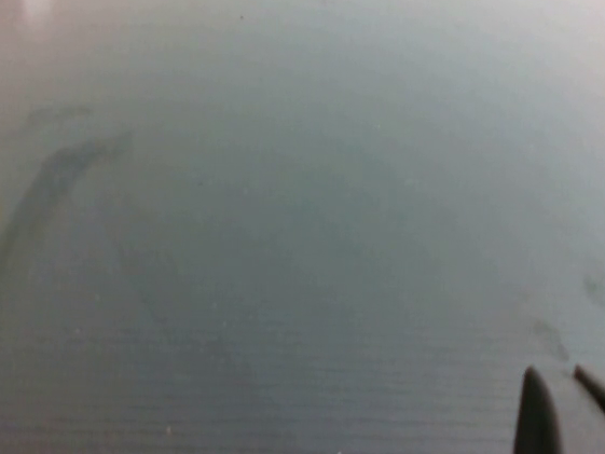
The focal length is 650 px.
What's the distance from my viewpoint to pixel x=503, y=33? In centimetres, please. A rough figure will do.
36
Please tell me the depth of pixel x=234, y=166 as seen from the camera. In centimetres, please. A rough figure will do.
24
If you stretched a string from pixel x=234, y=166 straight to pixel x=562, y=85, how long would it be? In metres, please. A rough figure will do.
0.18
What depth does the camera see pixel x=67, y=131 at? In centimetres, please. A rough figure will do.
24
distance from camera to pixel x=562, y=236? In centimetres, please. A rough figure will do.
24
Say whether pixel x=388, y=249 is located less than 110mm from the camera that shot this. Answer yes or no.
no
